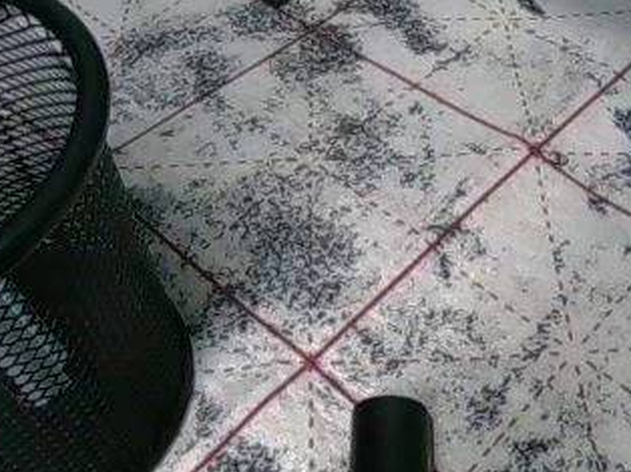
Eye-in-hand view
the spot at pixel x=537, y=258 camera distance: 0.22 meters
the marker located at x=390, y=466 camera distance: 0.16 meters
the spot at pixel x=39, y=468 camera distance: 0.16 meters
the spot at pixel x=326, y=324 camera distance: 0.21 meters
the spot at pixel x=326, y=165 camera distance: 0.25 meters
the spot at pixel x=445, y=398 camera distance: 0.20 meters
